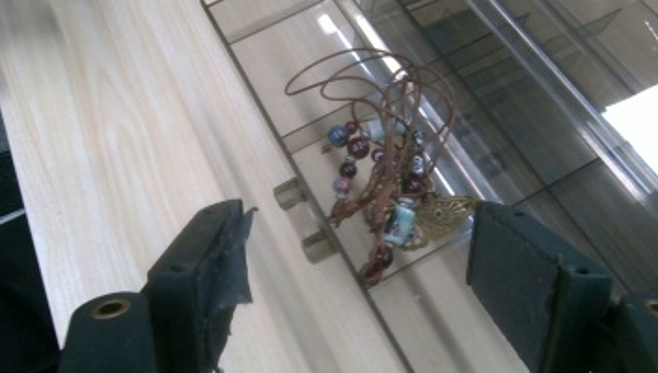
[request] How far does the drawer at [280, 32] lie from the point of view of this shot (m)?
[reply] About 0.293 m.
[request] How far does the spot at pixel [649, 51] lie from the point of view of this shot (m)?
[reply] About 0.304 m.
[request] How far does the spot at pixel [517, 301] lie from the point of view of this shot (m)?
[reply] About 0.084 m.
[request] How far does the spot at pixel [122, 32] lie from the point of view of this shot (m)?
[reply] About 0.286 m.
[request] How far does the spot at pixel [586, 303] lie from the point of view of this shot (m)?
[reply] About 0.069 m.
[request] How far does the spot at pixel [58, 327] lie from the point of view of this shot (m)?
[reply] About 0.207 m.
